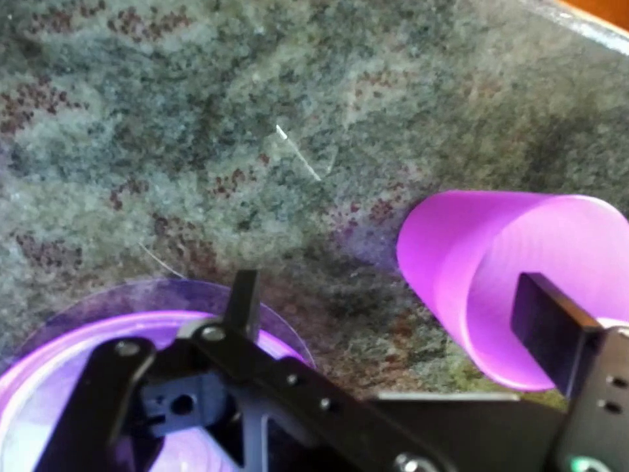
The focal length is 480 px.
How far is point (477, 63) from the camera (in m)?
0.24
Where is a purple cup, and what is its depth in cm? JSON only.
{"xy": [479, 236], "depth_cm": 17.3}
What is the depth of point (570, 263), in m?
0.20
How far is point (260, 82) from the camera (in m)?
0.22
